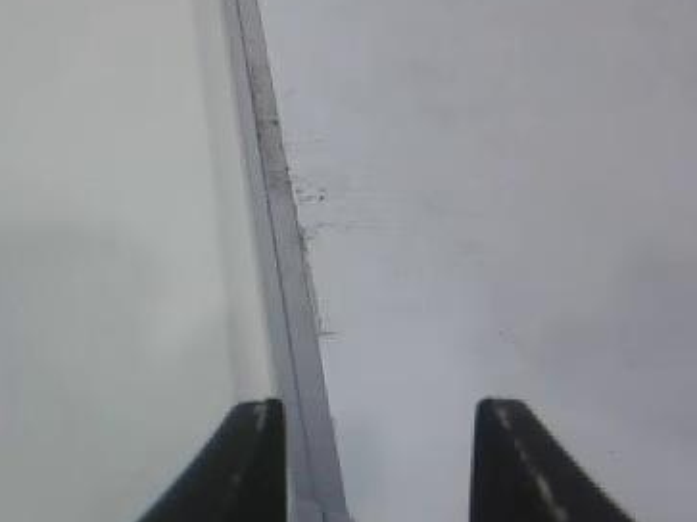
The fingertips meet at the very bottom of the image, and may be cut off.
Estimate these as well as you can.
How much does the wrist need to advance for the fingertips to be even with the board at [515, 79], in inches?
13.7 inches
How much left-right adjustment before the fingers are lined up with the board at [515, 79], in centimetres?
right: 6.9 centimetres
